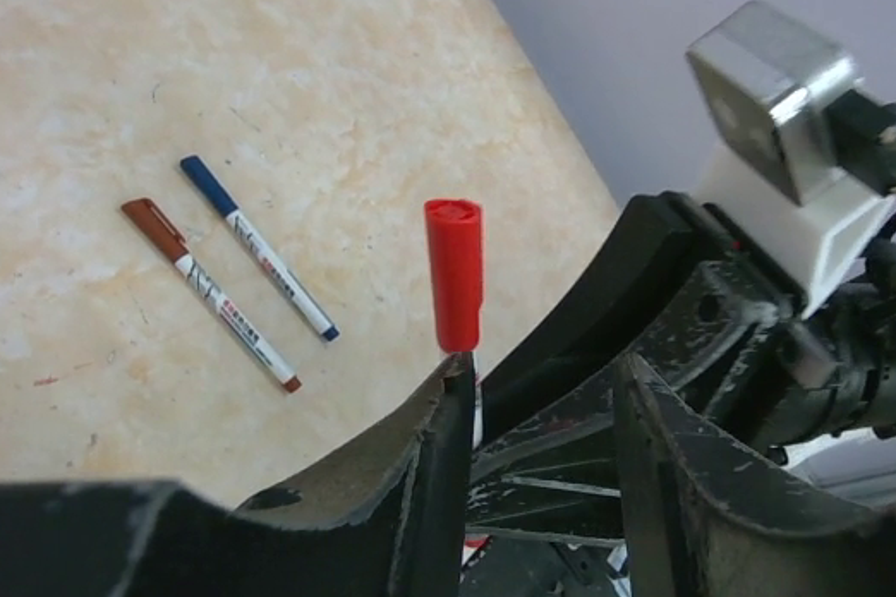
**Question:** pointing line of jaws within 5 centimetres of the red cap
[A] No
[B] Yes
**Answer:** [B]

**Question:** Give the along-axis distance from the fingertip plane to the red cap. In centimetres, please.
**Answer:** 1.9 centimetres

